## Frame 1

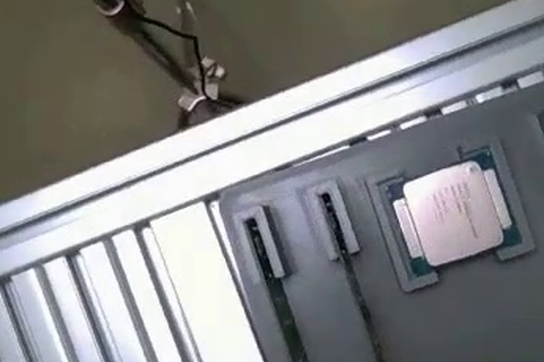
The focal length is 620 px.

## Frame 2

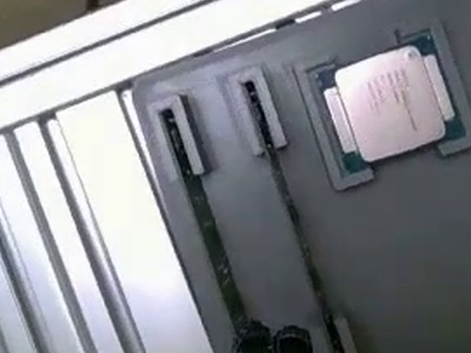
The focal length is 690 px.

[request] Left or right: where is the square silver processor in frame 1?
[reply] right
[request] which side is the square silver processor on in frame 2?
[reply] right
